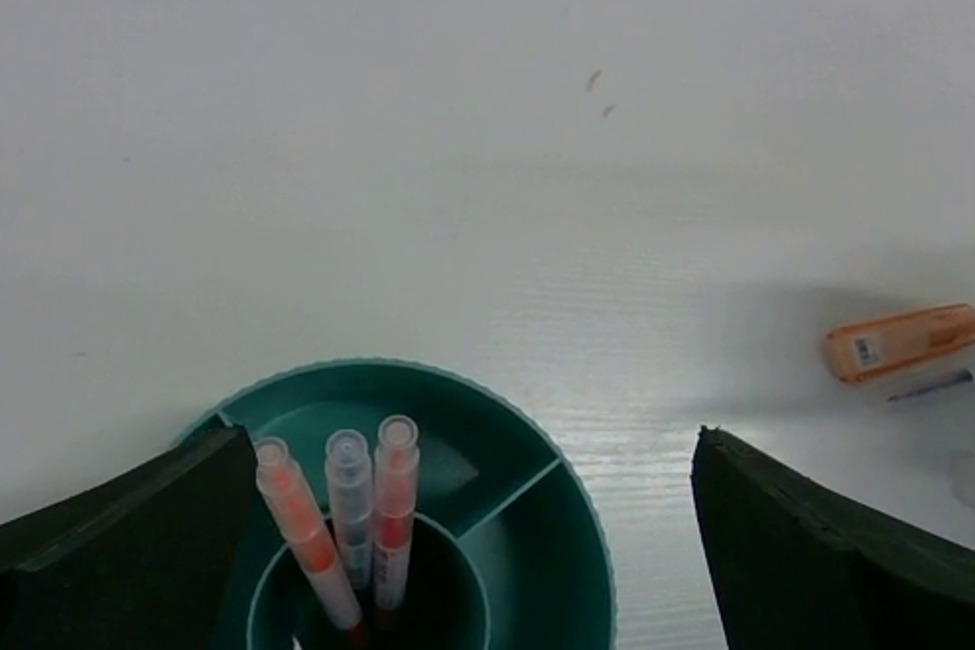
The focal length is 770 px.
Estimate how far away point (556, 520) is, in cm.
25.0
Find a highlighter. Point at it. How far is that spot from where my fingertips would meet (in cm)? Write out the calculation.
Where the fingertips would meet: pixel (464, 447), depth ≈ 14.9 cm
Highlighter: pixel (883, 345), depth ≈ 36.4 cm
Ahead = object depth − fingertip depth = 36.4 − 14.9 = 21.5 cm
Right of the fingertips ≈ 18.8 cm
Down from the fingertips ≈ -2.1 cm
Straight-line distance = √(ahead² + right² + down²) = √(21.5² + 18.8² + (-2.1)²) = 28.6 cm
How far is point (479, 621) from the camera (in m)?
0.202
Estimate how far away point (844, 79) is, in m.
0.402
